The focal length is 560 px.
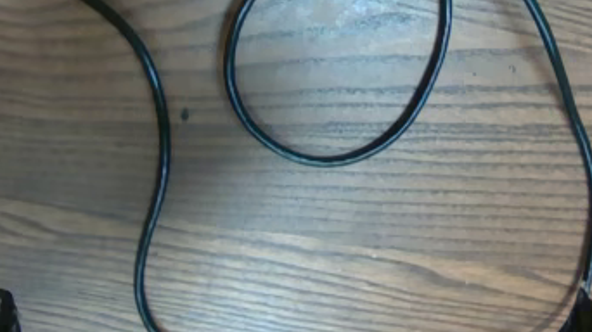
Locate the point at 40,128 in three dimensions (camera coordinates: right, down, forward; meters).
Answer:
(-0.117, -0.017, 0.259)

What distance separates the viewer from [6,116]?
0.26 meters

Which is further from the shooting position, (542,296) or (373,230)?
(542,296)

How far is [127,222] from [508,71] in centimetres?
20.1

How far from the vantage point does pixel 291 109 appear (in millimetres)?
269

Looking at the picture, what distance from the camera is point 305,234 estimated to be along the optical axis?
0.946 feet

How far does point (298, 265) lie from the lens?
0.960ft

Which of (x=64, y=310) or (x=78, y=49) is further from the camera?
(x=64, y=310)

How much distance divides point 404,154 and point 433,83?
38 millimetres

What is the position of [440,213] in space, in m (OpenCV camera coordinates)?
(0.075, 0.024, 0.293)

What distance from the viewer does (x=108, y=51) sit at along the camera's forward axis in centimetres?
25.2

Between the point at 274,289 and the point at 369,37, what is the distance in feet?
0.45

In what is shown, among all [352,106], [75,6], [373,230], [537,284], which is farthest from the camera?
[537,284]

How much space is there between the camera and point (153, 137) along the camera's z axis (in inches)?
10.45

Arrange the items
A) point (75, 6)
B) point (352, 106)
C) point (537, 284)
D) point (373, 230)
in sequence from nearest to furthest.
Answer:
point (75, 6) → point (352, 106) → point (373, 230) → point (537, 284)

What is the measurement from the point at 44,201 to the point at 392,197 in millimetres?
169

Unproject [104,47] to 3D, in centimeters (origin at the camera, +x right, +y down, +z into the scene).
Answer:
(-8.6, -5.4, 25.1)

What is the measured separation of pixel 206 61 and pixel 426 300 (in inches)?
6.74

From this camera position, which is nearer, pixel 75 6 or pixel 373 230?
pixel 75 6

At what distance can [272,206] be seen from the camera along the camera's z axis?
282 millimetres

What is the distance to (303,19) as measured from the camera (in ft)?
0.84

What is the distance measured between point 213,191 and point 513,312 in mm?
179

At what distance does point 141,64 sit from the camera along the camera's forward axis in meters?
0.26
